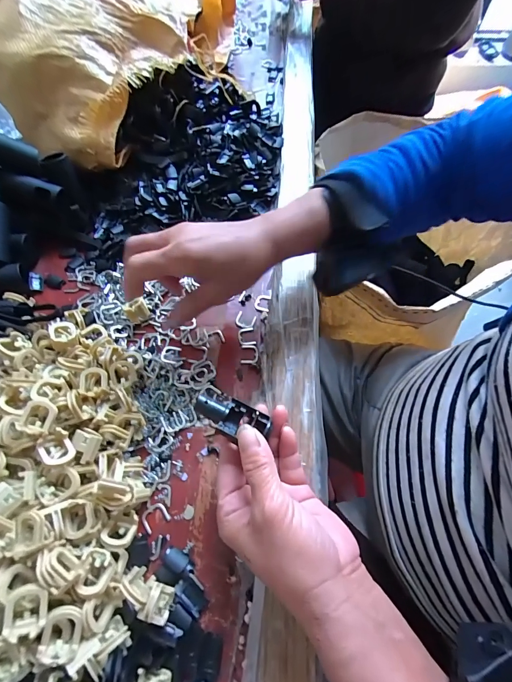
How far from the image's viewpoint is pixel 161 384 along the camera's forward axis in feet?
0.96

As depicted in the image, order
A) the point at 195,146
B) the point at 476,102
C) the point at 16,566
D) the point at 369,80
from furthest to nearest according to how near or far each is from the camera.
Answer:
the point at 476,102, the point at 369,80, the point at 195,146, the point at 16,566

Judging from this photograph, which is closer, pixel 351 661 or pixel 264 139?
pixel 351 661

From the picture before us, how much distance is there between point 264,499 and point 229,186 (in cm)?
36.0

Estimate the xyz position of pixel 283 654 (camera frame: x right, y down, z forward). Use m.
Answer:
(0.017, 0.194, 0.192)

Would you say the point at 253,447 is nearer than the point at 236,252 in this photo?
Yes

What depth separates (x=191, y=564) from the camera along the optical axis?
0.23m

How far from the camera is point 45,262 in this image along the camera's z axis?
375mm

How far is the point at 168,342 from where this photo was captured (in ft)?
1.05

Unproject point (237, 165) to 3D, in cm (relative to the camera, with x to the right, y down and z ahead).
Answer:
(-2.4, -21.8, 41.9)

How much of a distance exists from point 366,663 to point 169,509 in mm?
158

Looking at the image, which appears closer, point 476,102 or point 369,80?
point 369,80

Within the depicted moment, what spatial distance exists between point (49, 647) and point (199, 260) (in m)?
0.26

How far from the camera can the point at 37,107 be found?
38.4 centimetres

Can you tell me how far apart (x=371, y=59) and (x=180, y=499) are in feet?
3.25

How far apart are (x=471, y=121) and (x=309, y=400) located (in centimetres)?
24.4

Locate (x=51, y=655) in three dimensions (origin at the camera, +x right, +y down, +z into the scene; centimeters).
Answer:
(-11.9, 18.4, 17.9)

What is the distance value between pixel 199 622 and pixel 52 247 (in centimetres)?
39.4

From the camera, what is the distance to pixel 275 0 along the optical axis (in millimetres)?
721

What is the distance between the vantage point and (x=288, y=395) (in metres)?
0.28

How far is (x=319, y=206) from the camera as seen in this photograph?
0.26 meters

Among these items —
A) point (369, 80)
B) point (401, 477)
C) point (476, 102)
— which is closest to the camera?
point (401, 477)

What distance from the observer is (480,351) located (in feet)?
0.89
